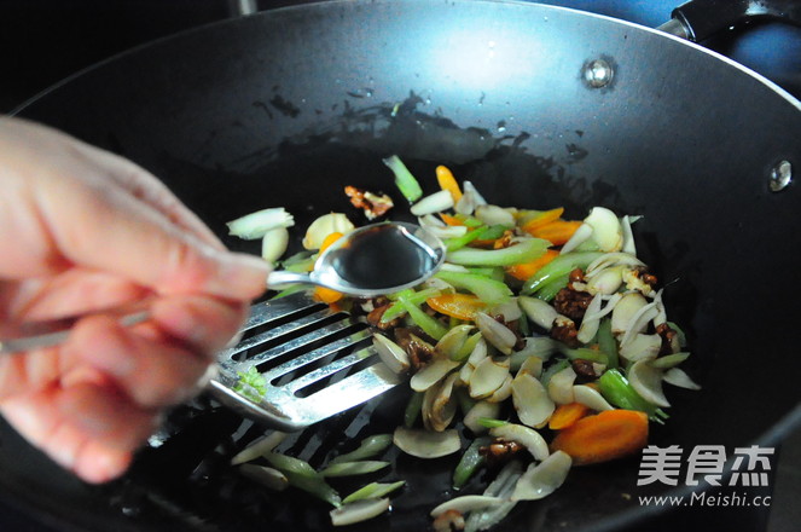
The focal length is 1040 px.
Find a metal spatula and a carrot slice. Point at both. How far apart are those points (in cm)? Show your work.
Metal spatula: pixel (301, 363), depth ≈ 45.7 cm
Carrot slice: pixel (603, 437), depth ≈ 41.5 cm
Gap across the image ≈ 12.8 cm
Depth gap = 45.7 - 41.5 = 4.2 cm
Straight-line distance = sqrt(gap across the image^2 + depth gap^2) = sqrt(12.8^2 + 4.2^2) = 13.5 cm
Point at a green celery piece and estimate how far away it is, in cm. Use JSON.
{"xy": [500, 254], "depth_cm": 50.3}
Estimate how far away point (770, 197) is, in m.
0.45
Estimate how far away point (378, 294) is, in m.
0.49
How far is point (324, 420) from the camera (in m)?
0.44
